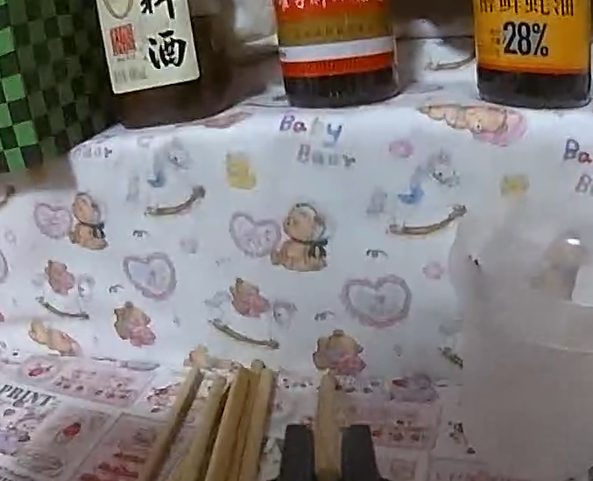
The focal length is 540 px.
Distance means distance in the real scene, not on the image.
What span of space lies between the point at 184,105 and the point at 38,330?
194 mm

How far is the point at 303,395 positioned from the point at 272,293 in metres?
0.059

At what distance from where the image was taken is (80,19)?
0.928 feet

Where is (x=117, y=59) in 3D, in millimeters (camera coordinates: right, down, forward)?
(-102, -105, 284)

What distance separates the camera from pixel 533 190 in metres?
0.227

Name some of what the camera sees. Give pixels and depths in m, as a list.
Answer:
- white cotton cloth [189,227]: 0.284 m
- translucent plastic cup [549,359]: 0.163 m

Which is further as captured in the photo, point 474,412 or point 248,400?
point 248,400

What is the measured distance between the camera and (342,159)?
0.807 feet

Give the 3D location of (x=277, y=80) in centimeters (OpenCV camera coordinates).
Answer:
(-1.3, -10.3, 33.4)

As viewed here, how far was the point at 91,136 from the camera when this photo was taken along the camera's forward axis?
30.2cm

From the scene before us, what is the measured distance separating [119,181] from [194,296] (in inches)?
3.07

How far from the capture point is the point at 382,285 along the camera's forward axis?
0.269 m

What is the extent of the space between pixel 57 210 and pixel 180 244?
84 millimetres

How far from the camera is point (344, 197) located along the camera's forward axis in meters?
0.255

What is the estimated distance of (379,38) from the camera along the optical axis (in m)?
0.255

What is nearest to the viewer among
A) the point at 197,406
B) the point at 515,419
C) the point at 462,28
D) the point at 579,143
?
the point at 515,419

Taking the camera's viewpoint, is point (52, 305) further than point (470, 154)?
Yes

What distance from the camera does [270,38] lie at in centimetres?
30.0
